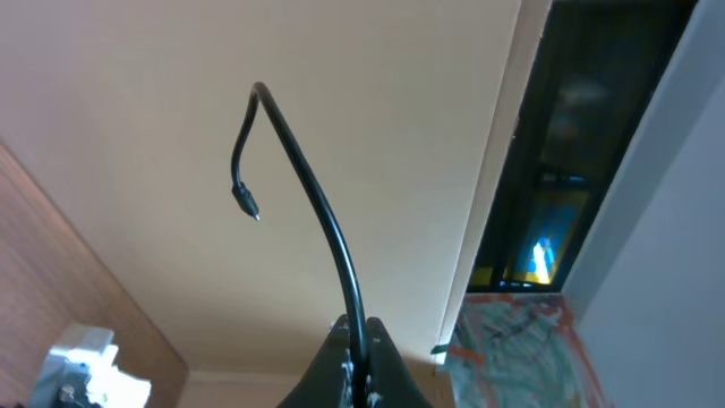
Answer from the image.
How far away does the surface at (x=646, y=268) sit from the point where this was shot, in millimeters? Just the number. 2014
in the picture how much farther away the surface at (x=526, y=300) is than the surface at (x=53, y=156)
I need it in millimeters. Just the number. 2357
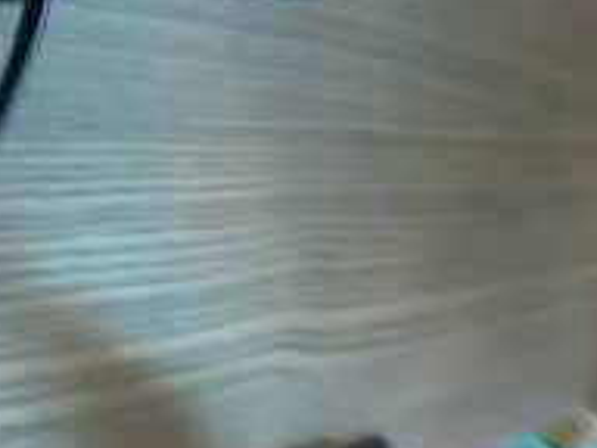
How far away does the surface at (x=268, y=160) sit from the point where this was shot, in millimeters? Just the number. 431
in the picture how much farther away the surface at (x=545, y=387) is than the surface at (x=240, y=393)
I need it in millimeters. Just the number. 348
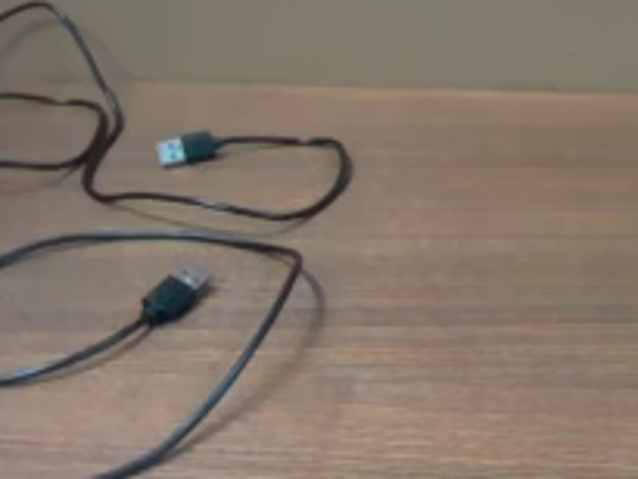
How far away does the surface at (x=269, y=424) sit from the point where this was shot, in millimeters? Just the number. 379
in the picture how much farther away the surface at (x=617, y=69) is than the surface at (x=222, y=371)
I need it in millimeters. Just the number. 184
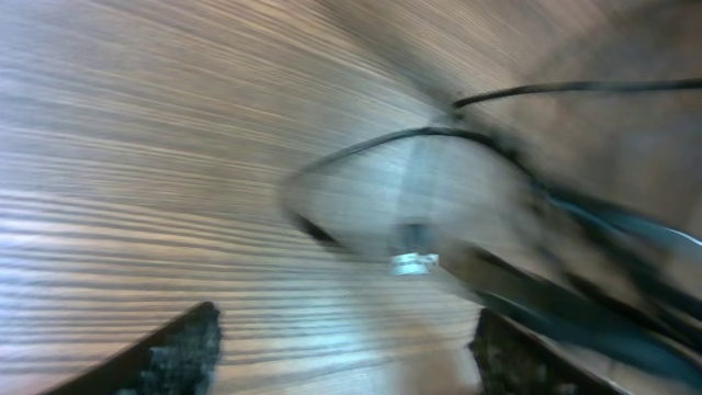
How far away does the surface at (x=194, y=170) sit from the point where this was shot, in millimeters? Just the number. 219
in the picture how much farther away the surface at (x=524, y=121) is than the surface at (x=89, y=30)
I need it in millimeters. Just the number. 189
